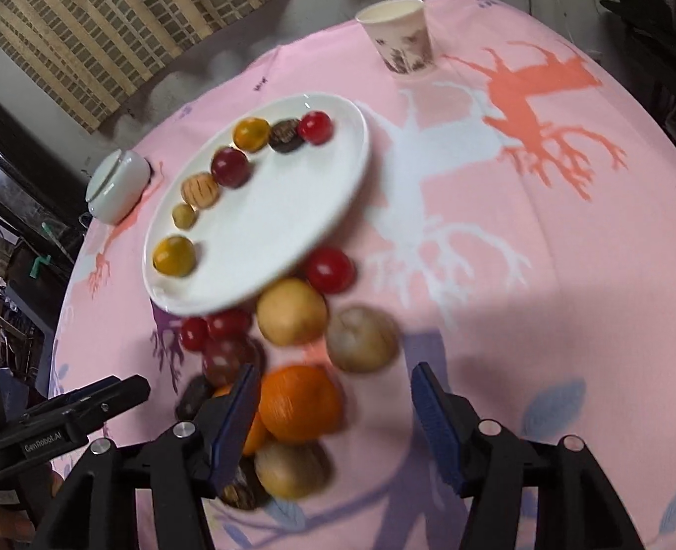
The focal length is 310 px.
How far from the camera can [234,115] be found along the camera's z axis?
38.7 cm

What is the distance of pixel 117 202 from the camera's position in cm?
40.3

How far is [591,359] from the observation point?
0.120 meters

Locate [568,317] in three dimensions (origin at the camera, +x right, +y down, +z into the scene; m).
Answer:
(0.131, 0.022, 0.136)

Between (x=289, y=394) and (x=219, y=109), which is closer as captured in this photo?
(x=289, y=394)

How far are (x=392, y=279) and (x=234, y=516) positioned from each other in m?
0.206

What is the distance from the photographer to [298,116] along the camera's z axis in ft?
0.977

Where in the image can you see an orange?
(300, 401)

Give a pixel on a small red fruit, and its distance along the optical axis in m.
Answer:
(315, 126), 0.253 m

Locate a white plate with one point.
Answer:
(267, 245)

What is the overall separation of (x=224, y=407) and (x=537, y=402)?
15.2 cm

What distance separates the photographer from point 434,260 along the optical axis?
0.186m

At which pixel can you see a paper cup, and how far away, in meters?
(403, 36), 0.226 meters

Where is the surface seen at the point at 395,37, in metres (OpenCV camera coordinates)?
(0.055, -0.234, 0.228)

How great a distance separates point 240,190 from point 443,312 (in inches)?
9.17

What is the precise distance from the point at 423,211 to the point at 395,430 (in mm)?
143

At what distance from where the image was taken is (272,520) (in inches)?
5.93

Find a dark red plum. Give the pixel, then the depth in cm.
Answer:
(230, 166), 27.8 cm

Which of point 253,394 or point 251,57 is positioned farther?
point 251,57

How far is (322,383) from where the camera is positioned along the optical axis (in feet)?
0.516

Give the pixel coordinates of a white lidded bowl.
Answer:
(116, 191)

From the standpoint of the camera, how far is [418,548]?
114mm

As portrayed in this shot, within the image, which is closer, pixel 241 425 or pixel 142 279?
pixel 241 425
